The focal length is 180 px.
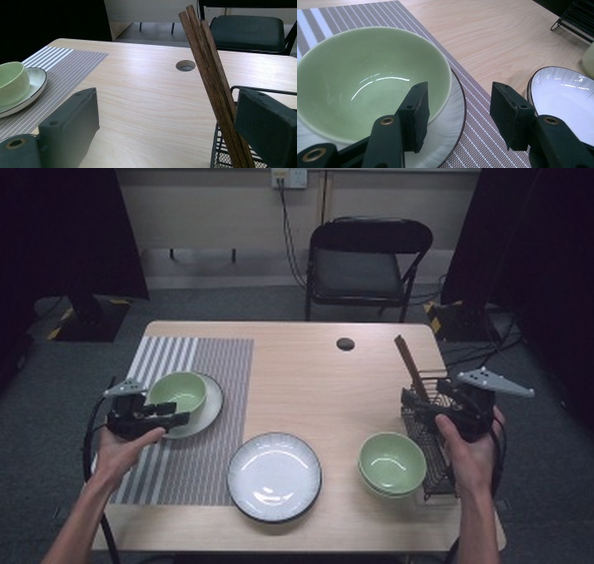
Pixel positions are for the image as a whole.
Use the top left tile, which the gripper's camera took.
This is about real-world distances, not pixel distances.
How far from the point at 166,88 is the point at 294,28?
30.76 inches

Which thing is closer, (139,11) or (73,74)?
(73,74)

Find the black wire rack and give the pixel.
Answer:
[288,93]

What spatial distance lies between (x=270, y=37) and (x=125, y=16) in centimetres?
131.9

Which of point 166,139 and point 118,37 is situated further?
point 118,37

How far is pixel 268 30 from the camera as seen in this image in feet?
3.128

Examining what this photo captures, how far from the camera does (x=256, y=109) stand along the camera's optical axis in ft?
0.261

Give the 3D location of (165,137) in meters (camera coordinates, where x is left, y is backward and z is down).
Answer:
(-0.031, -0.314, 0.094)

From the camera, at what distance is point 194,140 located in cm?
30.1

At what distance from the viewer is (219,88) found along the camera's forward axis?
17.4 cm

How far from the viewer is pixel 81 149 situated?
7.8 cm

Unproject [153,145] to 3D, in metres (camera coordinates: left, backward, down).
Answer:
(-0.009, -0.306, 0.106)

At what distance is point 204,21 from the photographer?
0.186m

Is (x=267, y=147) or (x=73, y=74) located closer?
(x=267, y=147)

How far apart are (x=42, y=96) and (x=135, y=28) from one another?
6.439 feet

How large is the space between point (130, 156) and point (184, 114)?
0.414 feet

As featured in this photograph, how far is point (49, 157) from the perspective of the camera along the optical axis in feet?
0.216

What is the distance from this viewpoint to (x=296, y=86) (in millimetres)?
352
